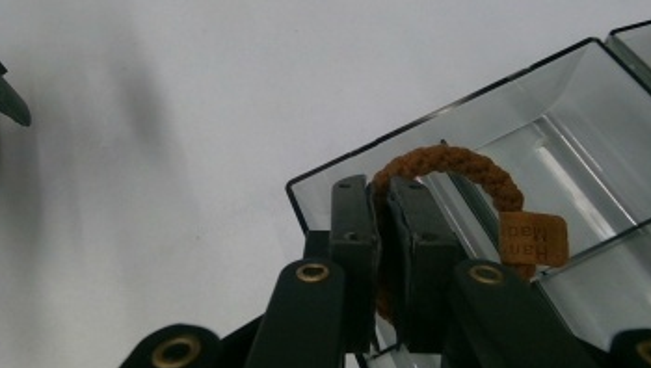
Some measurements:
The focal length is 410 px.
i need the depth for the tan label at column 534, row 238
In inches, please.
Roughly 3.3 inches.
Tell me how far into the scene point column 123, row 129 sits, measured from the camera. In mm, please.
I'd estimate 229 millimeters.
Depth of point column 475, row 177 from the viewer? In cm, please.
Maybe 9.2 centimeters.
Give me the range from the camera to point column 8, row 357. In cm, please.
I'd say 18.8 centimeters.
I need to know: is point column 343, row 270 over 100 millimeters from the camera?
No.
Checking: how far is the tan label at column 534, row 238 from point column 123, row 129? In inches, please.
My estimate is 8.6 inches.
